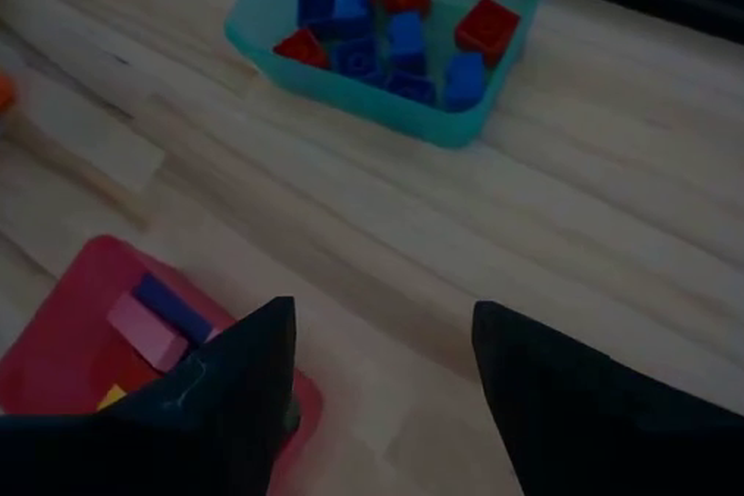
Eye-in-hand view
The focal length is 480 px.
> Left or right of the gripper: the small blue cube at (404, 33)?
I'd say right.
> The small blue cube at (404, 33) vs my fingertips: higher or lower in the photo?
In the photo, the small blue cube at (404, 33) appears higher than the fingertips.
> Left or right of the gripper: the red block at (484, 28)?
I'd say right.
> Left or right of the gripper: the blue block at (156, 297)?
I'd say left.
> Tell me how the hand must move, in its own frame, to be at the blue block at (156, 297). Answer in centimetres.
The gripper should go 14.5 centimetres left, 10.4 centimetres down and 20.4 centimetres forward.
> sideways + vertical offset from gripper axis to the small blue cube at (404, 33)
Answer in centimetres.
Move 2.9 centimetres right and 7.0 centimetres up.
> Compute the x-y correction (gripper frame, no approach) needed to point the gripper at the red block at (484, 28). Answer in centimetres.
The sideways and vertical offset from the gripper's axis to the red block at (484, 28) is 8.3 centimetres right and 7.3 centimetres up.
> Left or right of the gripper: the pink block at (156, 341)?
I'd say left.
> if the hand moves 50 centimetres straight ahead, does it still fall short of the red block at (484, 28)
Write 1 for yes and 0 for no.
0
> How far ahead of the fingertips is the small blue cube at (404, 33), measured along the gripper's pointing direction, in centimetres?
25.3 centimetres.
